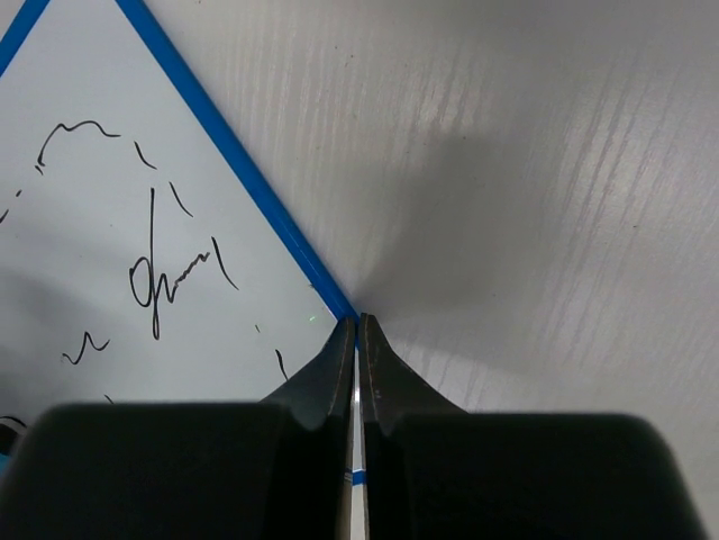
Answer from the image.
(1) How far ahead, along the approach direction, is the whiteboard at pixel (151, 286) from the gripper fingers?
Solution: Roughly 26 mm ahead of the tips.
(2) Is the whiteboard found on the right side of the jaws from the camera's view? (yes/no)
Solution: no
